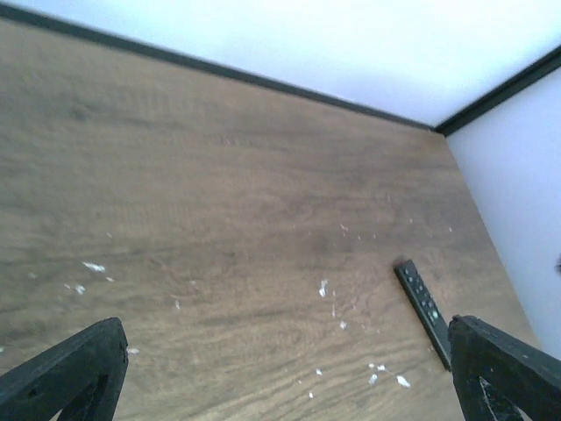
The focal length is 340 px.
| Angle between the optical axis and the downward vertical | 43 degrees |
